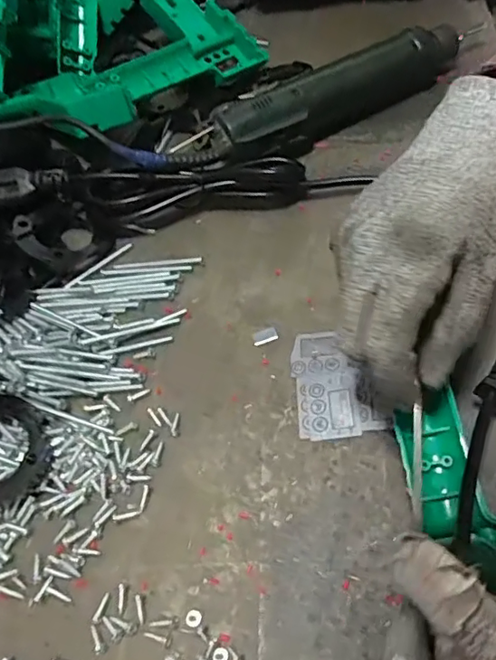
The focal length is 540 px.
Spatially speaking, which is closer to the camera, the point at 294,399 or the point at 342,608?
the point at 342,608

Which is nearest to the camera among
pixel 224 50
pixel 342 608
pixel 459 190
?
pixel 459 190

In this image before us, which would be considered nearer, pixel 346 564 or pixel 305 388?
pixel 346 564

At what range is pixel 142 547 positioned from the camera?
0.294 metres

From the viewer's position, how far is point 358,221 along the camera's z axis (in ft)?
0.805

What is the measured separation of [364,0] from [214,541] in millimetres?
496

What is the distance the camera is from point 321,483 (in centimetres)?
29.2

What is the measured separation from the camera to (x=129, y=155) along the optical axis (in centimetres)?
37.1

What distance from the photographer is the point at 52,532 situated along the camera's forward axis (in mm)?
303

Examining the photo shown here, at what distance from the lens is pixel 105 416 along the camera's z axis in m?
0.332

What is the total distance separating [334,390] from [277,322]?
62 millimetres

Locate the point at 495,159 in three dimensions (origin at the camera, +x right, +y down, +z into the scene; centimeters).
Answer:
(11.5, -7.9, 23.8)

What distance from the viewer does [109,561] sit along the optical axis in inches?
11.55

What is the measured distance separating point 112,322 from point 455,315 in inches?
8.73

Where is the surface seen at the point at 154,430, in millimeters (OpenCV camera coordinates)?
(-52, 58, 324)

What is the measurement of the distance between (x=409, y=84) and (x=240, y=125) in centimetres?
15.5

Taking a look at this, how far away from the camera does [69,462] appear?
0.318 meters

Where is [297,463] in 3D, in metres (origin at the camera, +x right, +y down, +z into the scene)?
(0.028, 0.074, 0.300)

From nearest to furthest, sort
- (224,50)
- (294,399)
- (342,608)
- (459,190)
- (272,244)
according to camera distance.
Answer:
(459,190)
(342,608)
(294,399)
(272,244)
(224,50)

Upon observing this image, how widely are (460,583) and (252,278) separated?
0.242m

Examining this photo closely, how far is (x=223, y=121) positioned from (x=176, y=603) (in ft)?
1.006

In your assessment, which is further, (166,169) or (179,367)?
(166,169)

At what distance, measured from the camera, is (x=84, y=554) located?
0.295 m
